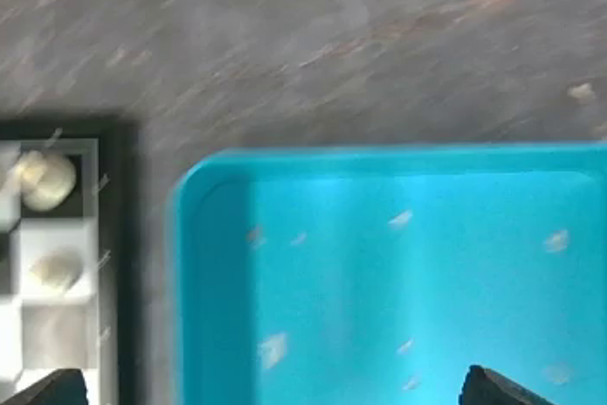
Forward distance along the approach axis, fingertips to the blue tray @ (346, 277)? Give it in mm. roughly 111 mm
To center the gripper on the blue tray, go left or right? right
